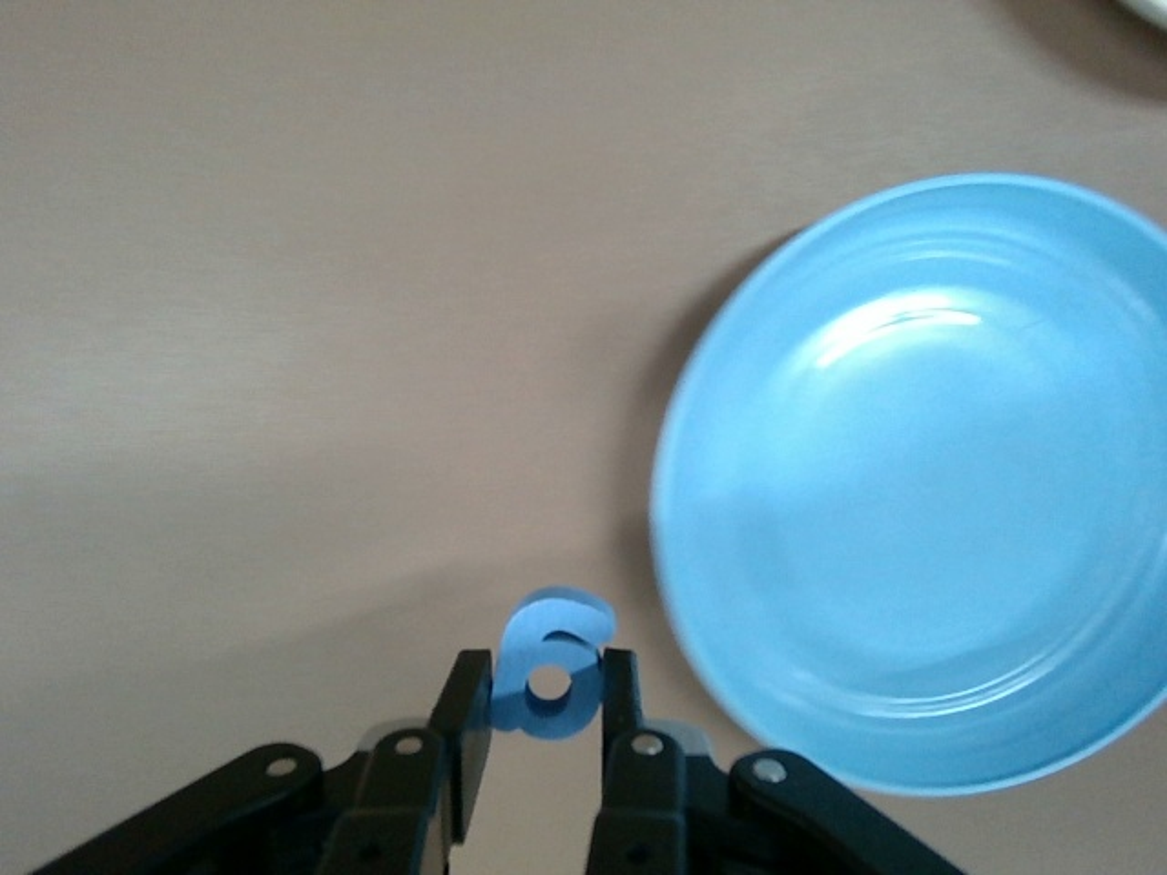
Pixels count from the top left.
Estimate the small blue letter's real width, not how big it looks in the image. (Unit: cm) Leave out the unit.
2.2
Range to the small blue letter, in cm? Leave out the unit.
14.8
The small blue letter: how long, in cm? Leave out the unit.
3.2
